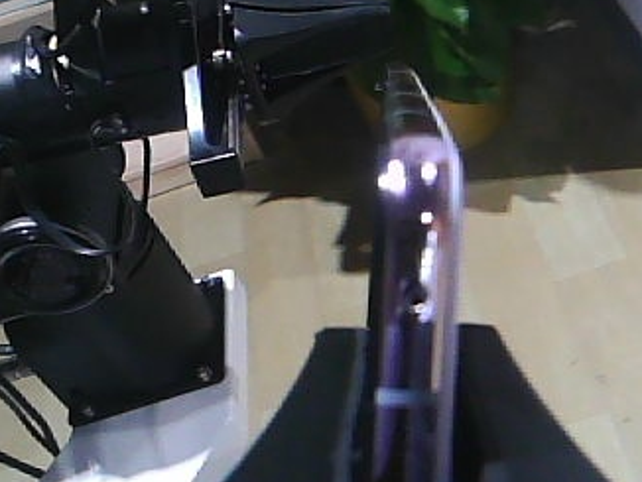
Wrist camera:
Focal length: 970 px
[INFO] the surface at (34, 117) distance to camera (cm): 39.2
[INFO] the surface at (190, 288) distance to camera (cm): 56.8
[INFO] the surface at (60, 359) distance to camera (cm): 52.8
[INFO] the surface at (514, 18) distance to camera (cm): 148.2
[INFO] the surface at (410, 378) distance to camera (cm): 9.8
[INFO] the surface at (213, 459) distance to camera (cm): 44.2
